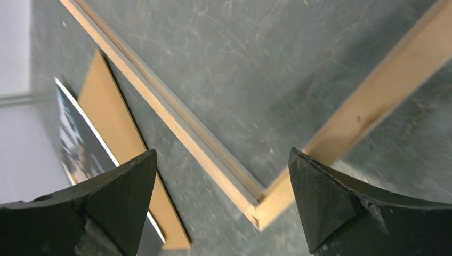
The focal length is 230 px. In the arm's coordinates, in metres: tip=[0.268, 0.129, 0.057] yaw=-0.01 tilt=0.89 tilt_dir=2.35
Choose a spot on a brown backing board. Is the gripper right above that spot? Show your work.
Brown backing board: pixel (101, 101)
Spot straight below the gripper: (264, 135)
Offset right in the picture ≈ -0.293 m
Offset up in the picture ≈ -0.007 m, ignoring height (the point only appears above the landing spot because of the viewpoint)
Picture right, in the arm's axes = (cos(yaw), sin(yaw)) = (cos(-0.01), sin(-0.01)) = (1.000, -0.010)
Picture up, in the arm's axes = (-sin(yaw), cos(yaw)) = (0.010, 1.000)
Move = offset right * picture right + offset up * picture up = -0.293 * (1.000, -0.010) + (-0.007) * (0.010, 1.000) = (-0.293, -0.004) m
Goal = tip + move = (0.268, 0.129) + (-0.293, -0.004) = (-0.025, 0.125) m
Length of the move = sqrt((-0.293)^2 + (-0.004)^2) = 0.293 m
Lined up (within 0.02 m)? 0.293 >= 0.02, so no
